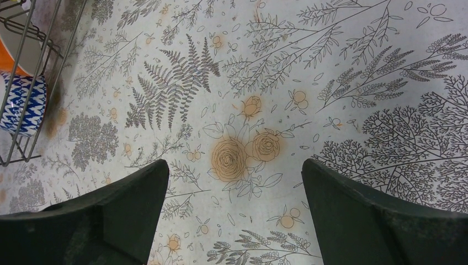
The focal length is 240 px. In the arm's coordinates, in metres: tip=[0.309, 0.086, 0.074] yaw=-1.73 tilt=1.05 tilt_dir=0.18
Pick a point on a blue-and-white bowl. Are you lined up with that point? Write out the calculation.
Blue-and-white bowl: pixel (31, 122)
Where the gripper would land if lowered straight down: (276, 161)
Gap right in the picture ≈ -0.381 m
Gap up in the picture ≈ 0.056 m
Picture right, in the arm's axes = (cos(yaw), sin(yaw)) = (cos(-1.73), sin(-1.73)) = (-0.159, -0.987)
Picture up, in the arm's axes = (-sin(yaw), cos(yaw)) = (0.987, -0.159)
Move = gap right * picture right + gap up * picture up = -0.381 * (-0.159, -0.987) + 0.056 * (0.987, -0.159) = (0.116, 0.367) m
New position = tip + move = (0.309, 0.086) + (0.116, 0.367) = (0.425, 0.453) m
Length of the move = sqrt(0.116^2 + 0.367^2) = 0.385 m
Lined up (within 0.02 m)? 0.385 >= 0.02, so no
